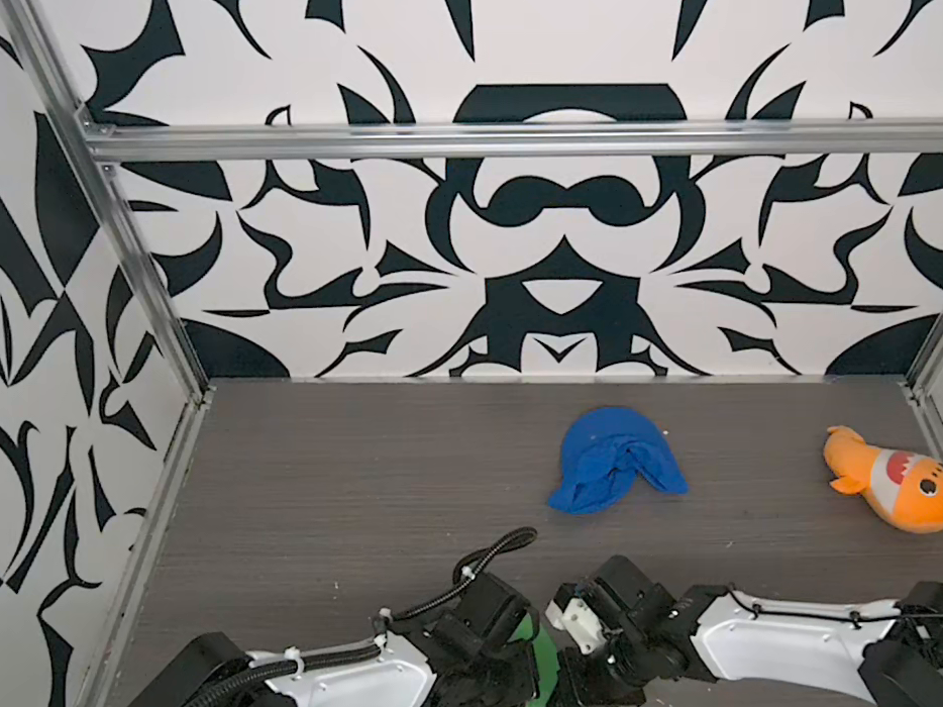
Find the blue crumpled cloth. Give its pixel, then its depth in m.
(600, 459), 1.068 m
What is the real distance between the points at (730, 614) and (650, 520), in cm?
43.9
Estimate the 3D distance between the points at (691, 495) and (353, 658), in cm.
64.4
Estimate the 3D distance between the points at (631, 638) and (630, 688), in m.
0.08
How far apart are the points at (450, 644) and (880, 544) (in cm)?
64.6
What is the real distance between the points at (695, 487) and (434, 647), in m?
0.56
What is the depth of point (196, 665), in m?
0.48
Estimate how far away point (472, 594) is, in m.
0.73
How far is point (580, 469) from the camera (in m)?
1.06
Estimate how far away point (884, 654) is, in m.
0.50
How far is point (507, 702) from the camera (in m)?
0.81
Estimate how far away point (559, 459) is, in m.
1.15
